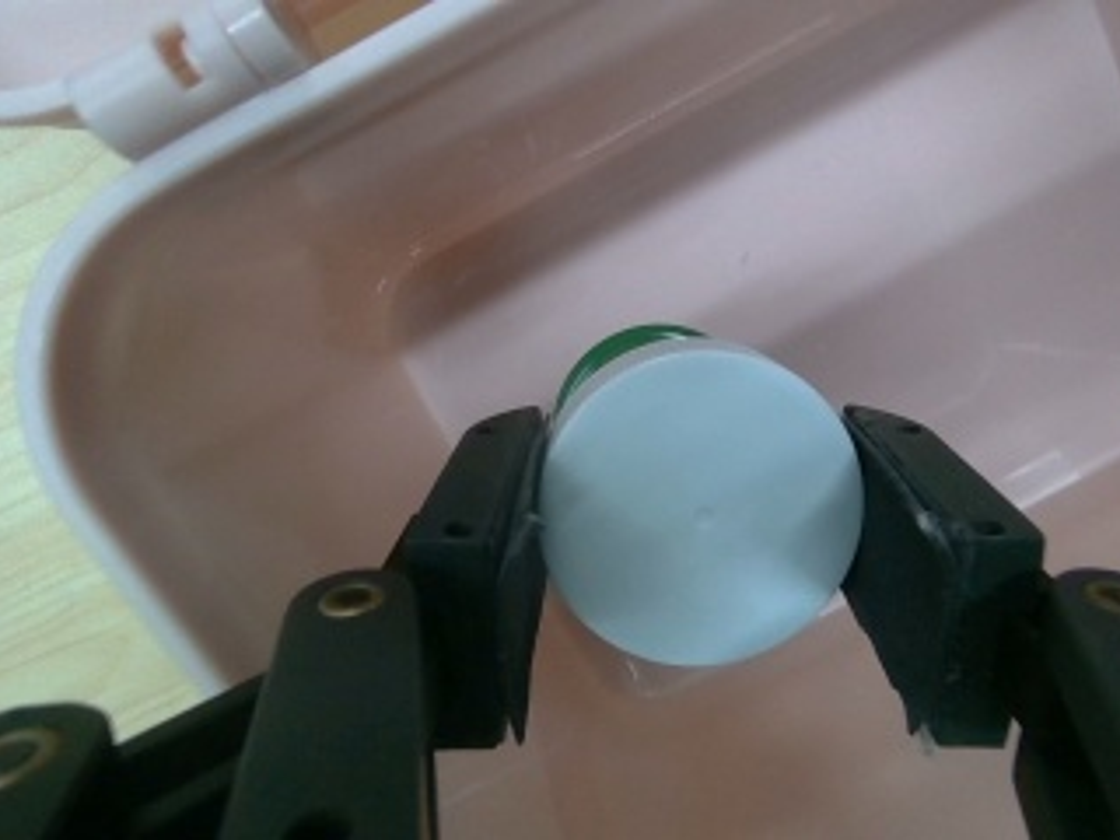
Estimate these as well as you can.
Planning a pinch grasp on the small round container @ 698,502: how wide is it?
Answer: 1.5 in, roughly.
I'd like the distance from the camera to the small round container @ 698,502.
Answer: Roughly 3.6 in from the viewpoint.
